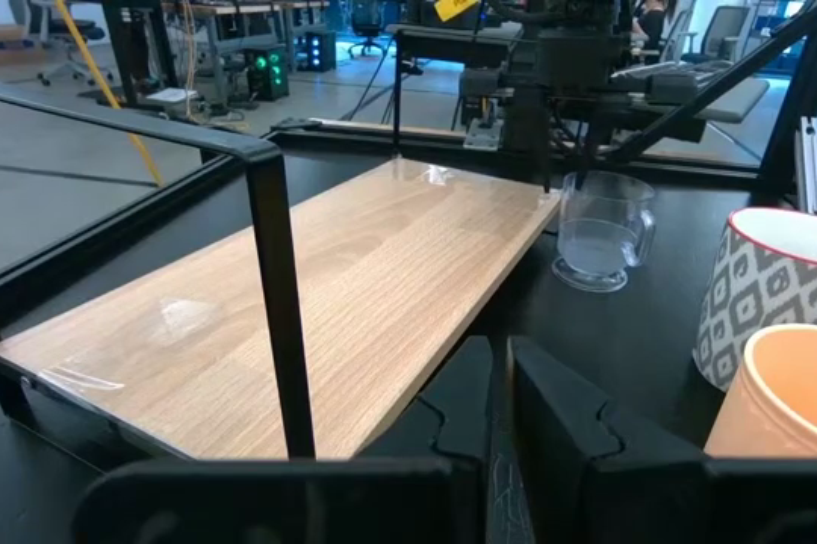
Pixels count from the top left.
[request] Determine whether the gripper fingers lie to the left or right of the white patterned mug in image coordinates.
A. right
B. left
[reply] B.
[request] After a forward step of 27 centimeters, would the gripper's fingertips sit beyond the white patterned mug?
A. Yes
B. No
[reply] A.
